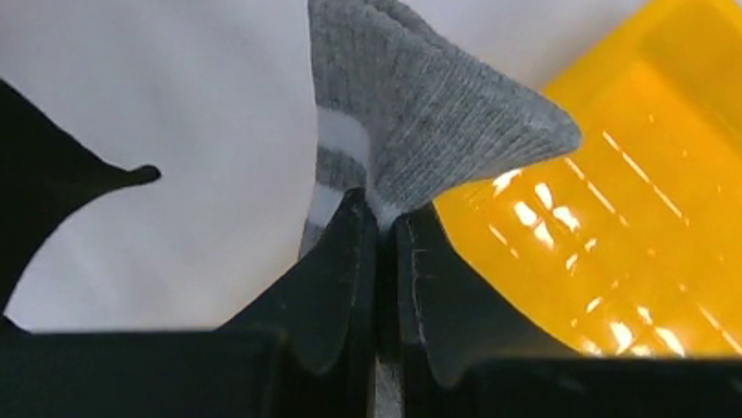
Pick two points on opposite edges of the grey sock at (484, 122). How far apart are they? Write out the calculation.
True size ≈ 5.1 cm
Endpoints: (318, 117), (577, 126)
Apparent size = √((577 - 318)² + (126 - 117)²) = 259 px
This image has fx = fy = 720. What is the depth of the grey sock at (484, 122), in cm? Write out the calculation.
Depth = focal length × true size / apparent size = 720 × 5.1 / 259 = 14.2 cm
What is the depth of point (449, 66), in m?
0.131
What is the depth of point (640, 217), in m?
0.386
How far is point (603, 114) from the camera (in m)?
0.403
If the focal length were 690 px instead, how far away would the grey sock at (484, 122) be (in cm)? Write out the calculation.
Depth = focal length × true size / apparent size = 690 × 5.1 / 259 = 13.6 cm
